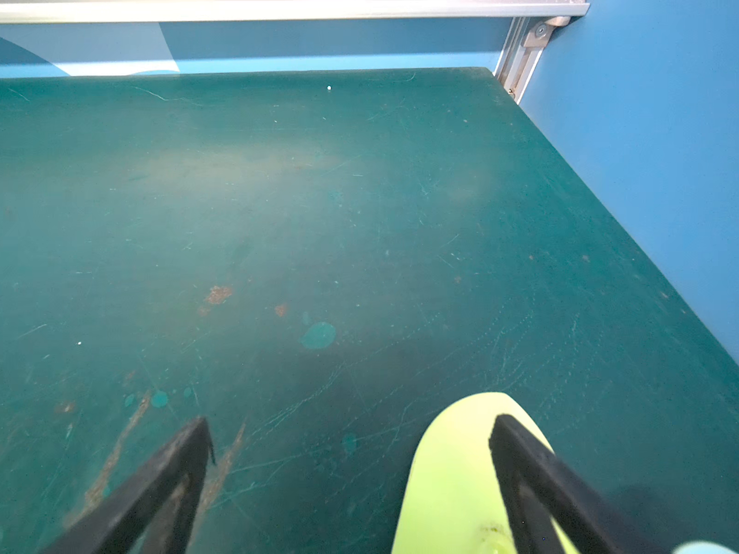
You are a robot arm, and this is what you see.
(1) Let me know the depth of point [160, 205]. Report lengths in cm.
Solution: 21.8
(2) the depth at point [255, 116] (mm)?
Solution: 287
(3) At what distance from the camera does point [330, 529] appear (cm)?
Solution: 13.5
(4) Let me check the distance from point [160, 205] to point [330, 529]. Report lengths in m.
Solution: 0.219
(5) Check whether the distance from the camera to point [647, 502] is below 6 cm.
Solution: No.
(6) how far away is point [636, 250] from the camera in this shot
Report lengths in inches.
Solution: 9.3
